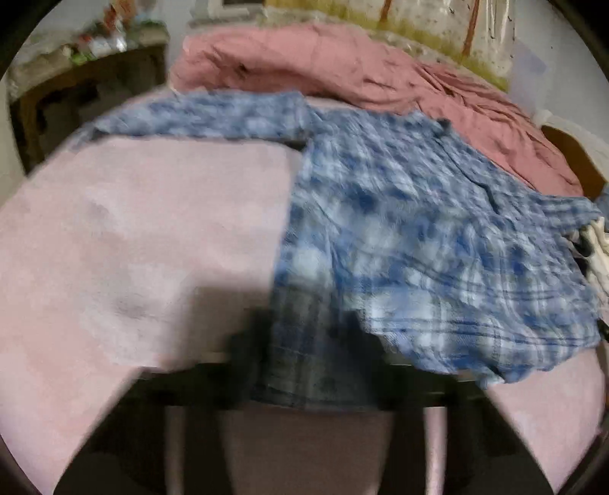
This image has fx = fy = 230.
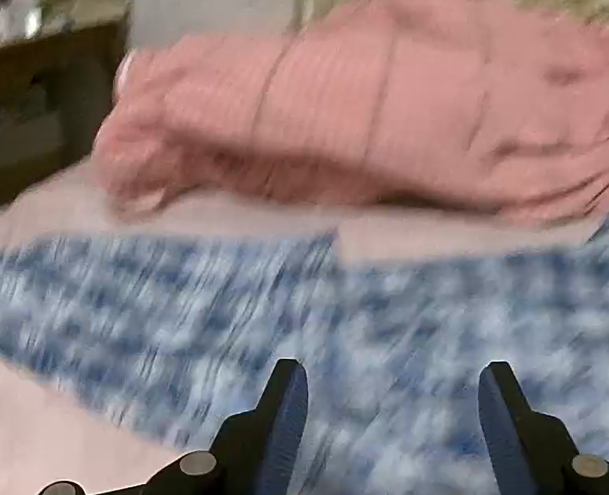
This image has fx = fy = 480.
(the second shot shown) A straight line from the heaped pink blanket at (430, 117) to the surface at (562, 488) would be 45 centimeters long.
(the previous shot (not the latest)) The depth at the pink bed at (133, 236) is 14 centimeters.
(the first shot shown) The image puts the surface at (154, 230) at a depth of 15 centimeters.
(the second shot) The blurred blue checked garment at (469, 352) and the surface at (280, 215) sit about 28 centimeters from each other.
